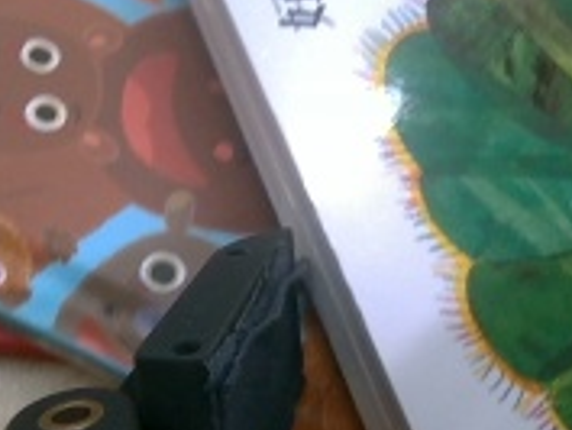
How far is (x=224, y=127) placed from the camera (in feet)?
0.39

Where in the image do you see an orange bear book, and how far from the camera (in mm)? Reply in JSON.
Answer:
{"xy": [24, 95], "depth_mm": 115}

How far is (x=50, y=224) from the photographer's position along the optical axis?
0.11 m

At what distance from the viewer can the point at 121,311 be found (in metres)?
0.10

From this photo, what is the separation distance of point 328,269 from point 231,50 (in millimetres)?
33

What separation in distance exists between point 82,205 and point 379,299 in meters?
0.05

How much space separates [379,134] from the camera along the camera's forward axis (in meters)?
0.10

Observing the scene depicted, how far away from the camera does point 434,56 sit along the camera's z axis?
0.332 feet

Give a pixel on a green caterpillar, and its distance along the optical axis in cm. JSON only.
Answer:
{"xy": [541, 130], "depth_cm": 10.0}

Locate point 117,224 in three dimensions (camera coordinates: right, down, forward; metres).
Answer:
(-0.024, 0.002, 0.110)

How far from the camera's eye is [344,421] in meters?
0.11

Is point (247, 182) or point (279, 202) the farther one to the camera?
point (247, 182)

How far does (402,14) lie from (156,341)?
0.06 m

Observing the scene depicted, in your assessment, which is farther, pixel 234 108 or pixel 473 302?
pixel 234 108

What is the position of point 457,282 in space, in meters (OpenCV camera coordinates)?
(0.022, 0.009, 0.088)

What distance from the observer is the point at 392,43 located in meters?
0.10

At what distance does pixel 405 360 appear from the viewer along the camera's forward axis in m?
0.08
